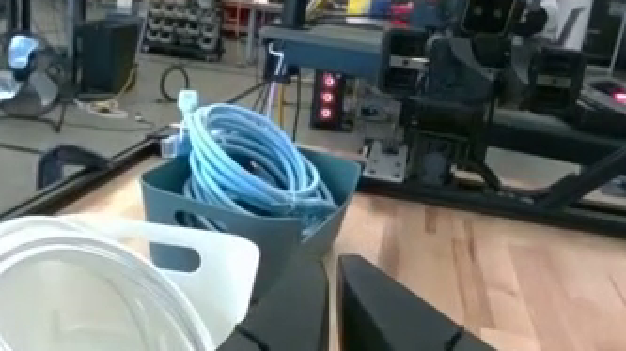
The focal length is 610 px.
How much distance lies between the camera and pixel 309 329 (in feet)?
0.248

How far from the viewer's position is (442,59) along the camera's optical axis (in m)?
0.536

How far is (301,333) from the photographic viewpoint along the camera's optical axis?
7.5 cm

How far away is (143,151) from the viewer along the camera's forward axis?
0.621m

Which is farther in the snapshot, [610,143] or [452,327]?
[610,143]

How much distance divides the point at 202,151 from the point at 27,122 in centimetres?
312.9

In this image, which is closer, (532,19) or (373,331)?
(373,331)

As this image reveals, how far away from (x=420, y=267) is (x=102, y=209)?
0.263m

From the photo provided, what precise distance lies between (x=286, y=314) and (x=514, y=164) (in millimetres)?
663

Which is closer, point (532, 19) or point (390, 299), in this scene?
point (390, 299)

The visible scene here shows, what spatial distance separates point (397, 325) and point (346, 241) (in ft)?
1.393

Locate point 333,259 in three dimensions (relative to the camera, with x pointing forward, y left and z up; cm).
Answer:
(46.6, -1.5, -6.4)

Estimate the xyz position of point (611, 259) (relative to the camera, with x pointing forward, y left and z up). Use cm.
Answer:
(52.0, -24.7, -7.0)

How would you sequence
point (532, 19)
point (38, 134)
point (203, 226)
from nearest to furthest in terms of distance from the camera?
1. point (203, 226)
2. point (532, 19)
3. point (38, 134)

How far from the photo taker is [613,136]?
712 millimetres

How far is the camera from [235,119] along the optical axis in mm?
491

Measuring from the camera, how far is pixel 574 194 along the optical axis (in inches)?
23.11

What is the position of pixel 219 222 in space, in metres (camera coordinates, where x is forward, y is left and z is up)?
(0.398, 0.063, -0.031)

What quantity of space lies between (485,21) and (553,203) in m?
0.192

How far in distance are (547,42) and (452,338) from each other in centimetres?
52.9

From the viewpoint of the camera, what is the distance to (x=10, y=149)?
9.365ft

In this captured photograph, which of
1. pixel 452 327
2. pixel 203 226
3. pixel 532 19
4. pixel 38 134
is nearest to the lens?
pixel 452 327

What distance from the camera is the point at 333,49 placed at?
0.740m
